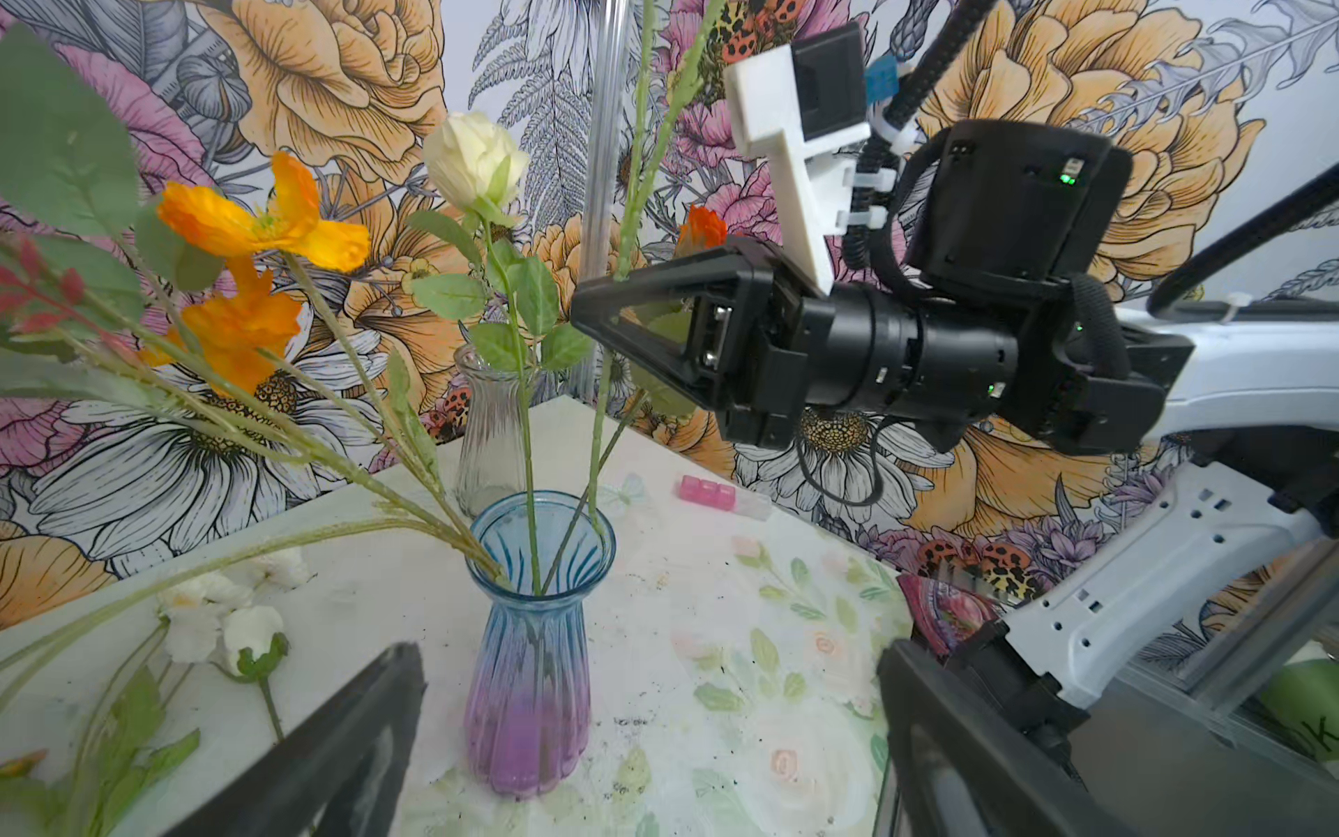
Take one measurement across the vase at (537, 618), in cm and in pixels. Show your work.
True size ≈ 23.1 cm
Edges: (524, 796), (547, 491)
Size in pixels = √((547 − 524)² + (796 − 491)²) = 306 px
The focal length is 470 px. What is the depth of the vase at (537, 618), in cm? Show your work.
Depth = focal length × true size ÷ size in pixels = 470 × 23.1 ÷ 306 = 35.5 cm
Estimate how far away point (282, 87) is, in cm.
48.0
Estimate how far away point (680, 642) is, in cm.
53.0
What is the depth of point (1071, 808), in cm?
5.7
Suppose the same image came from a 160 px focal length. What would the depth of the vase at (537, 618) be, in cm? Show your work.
Depth = focal length × true size ÷ size in pixels = 160 × 23.1 ÷ 306 = 12.1 cm
